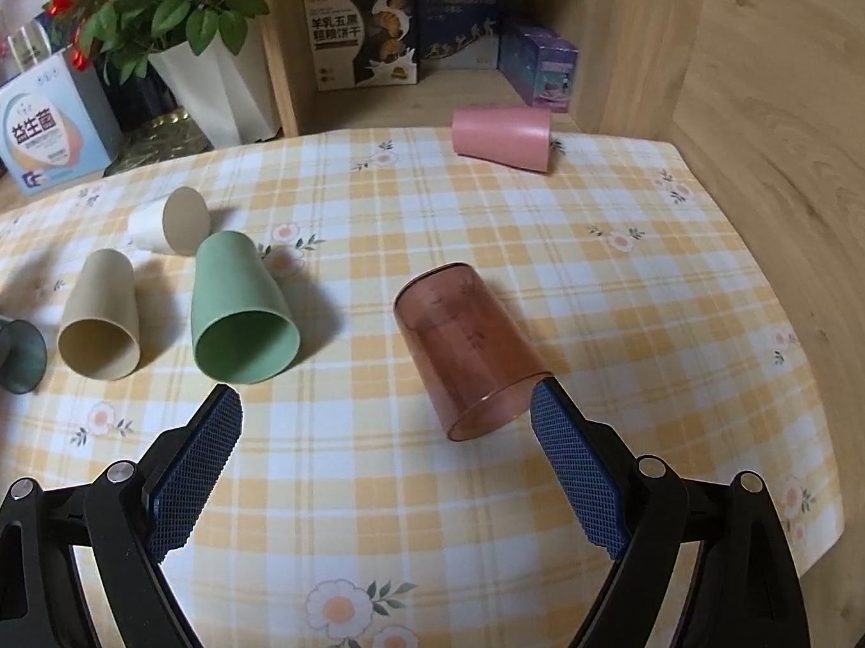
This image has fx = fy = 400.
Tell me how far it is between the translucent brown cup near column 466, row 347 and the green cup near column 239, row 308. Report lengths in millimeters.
About 130 millimeters apart.

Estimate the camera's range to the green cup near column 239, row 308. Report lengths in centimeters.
I'd say 22.0 centimeters.

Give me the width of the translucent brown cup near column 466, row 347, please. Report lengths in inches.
I'd put it at 2.4 inches.

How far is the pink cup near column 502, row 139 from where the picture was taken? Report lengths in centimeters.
38.0 centimeters.

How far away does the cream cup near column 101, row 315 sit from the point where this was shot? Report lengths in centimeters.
It's 23.2 centimeters away.

